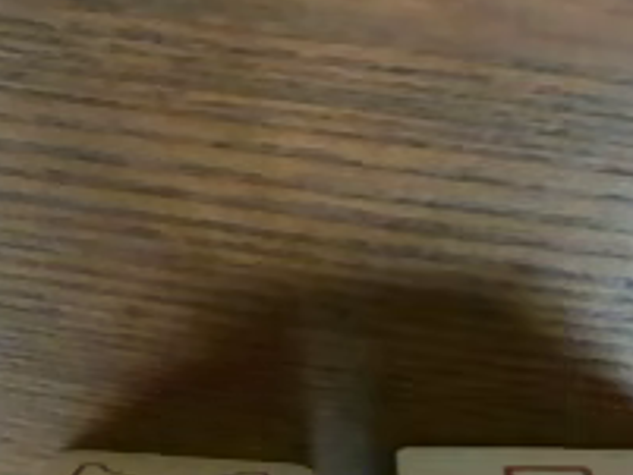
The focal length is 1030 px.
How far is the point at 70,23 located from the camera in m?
0.092

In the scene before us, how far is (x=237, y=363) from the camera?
4.28 inches

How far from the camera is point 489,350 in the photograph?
0.356 ft

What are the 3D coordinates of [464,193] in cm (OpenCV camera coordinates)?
(1.4, -0.4, 10.1)

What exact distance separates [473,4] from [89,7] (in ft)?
0.113

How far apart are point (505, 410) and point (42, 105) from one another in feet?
0.188

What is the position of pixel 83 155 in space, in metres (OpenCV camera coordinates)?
(-0.023, -0.008, 0.098)

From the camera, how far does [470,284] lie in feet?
0.345

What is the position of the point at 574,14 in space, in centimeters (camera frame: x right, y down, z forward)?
(2.2, -2.0, 9.4)

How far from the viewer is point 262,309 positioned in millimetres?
106

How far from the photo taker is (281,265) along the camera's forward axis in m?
0.104

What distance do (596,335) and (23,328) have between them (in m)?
0.059

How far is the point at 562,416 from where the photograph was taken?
0.112m

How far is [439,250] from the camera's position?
103mm

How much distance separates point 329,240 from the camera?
0.103 m
